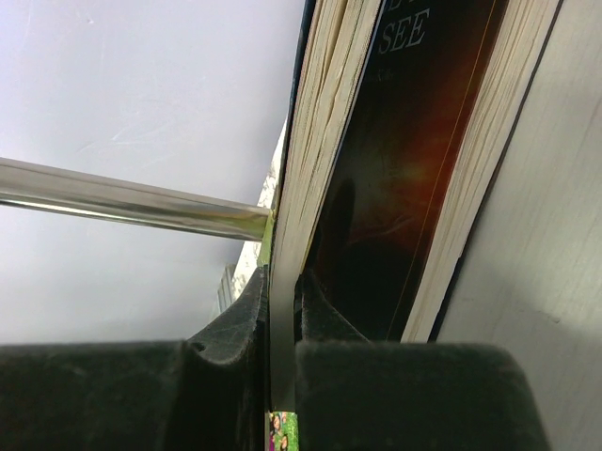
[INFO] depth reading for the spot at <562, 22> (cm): 10
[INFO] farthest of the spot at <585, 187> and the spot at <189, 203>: spot at <189, 203>
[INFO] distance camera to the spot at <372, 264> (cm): 14
